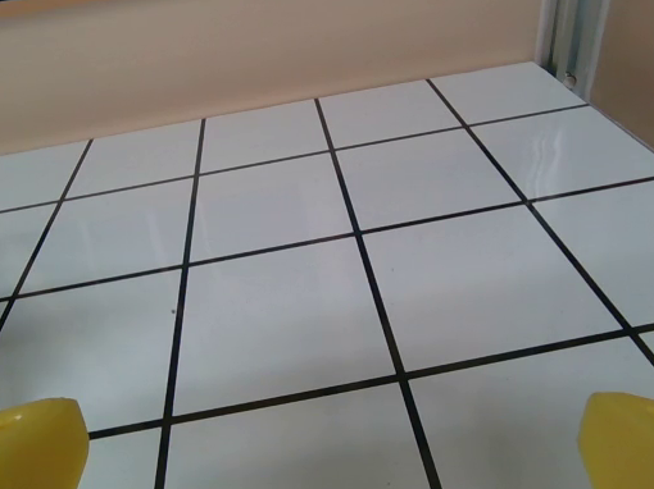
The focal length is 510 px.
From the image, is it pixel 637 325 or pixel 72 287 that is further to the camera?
pixel 72 287

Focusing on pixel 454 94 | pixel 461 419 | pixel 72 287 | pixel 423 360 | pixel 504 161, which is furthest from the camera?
pixel 454 94

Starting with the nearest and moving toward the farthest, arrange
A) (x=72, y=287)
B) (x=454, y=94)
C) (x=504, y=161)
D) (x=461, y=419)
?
(x=461, y=419), (x=72, y=287), (x=504, y=161), (x=454, y=94)

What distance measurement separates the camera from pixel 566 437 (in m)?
0.18

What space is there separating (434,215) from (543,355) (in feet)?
0.35

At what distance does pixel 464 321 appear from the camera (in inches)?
9.13

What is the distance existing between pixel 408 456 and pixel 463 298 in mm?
84

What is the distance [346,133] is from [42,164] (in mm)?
251

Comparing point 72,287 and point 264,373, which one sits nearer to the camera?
point 264,373

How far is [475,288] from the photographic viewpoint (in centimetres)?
24.7

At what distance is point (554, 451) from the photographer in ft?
0.59

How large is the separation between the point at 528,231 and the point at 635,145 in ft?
0.39

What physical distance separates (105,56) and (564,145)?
14.83 inches

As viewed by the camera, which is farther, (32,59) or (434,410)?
(32,59)

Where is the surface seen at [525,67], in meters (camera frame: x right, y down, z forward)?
(0.173, -0.155, 0.439)

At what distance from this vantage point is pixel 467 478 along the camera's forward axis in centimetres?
17.8

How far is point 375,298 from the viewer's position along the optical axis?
250mm

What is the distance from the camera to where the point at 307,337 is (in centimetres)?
23.7

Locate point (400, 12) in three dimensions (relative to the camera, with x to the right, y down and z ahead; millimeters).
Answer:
(66, -208, 448)

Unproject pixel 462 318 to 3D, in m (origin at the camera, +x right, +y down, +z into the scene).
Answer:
(0.062, 0.034, 0.234)

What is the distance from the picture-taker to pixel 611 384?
0.20 m

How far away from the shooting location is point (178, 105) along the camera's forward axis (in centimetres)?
46.5

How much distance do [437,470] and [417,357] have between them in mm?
50
